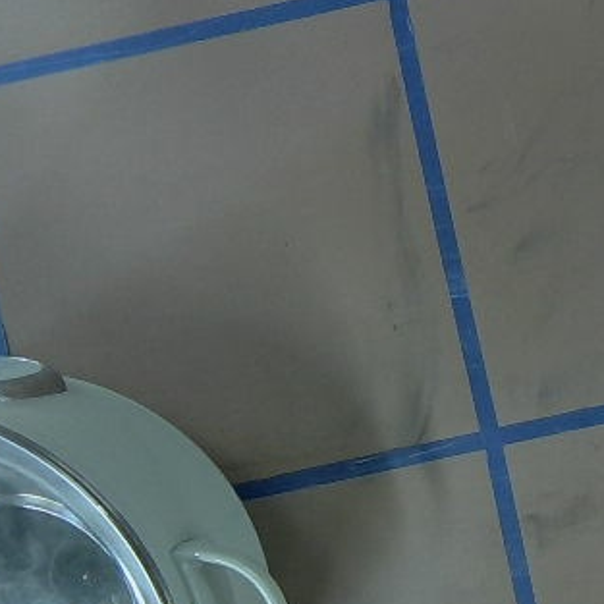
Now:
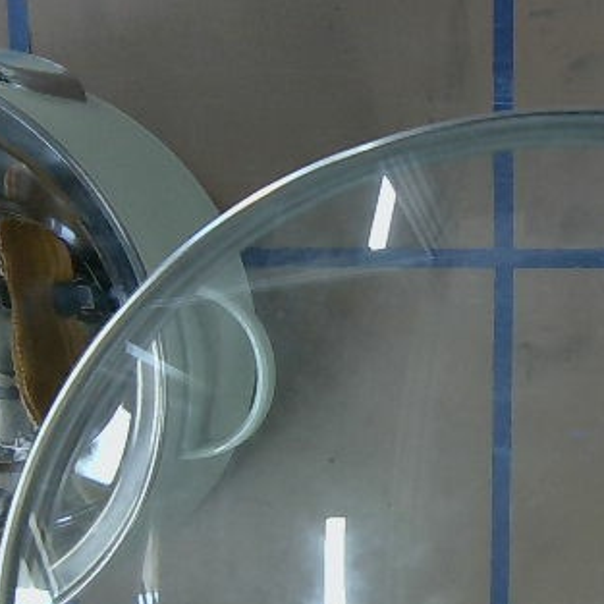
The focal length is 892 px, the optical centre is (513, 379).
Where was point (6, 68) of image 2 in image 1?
out of view
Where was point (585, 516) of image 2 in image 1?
out of view
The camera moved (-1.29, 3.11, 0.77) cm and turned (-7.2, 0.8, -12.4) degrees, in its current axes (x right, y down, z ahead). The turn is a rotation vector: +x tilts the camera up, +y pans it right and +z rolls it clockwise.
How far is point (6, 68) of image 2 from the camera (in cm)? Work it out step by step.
Match in image 1: out of view, so can't triangulate
Depth by eye ≈ 34.2 cm
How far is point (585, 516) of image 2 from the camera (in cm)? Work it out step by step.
Match in image 1: out of view, so can't triangulate
Depth by eye ≈ 48.0 cm
